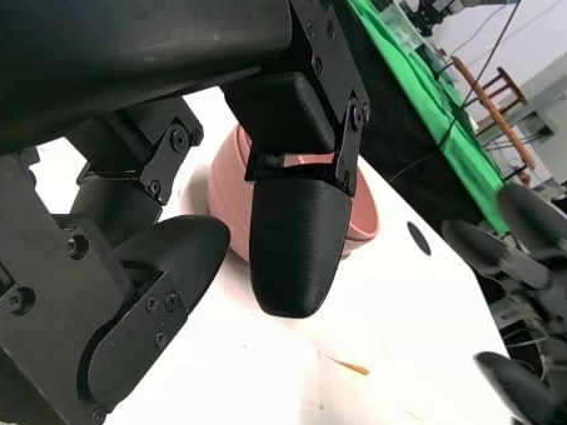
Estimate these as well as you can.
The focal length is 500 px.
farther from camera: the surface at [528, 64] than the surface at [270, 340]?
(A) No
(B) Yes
B
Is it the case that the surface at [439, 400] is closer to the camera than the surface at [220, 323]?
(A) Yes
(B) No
B
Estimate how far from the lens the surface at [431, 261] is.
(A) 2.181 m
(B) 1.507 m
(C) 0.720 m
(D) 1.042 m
C
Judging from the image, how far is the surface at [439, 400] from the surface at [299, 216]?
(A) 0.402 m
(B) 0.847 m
A
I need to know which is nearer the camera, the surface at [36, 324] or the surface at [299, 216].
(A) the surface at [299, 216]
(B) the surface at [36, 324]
B
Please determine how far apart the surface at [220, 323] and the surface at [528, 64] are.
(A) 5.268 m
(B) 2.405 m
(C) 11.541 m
B
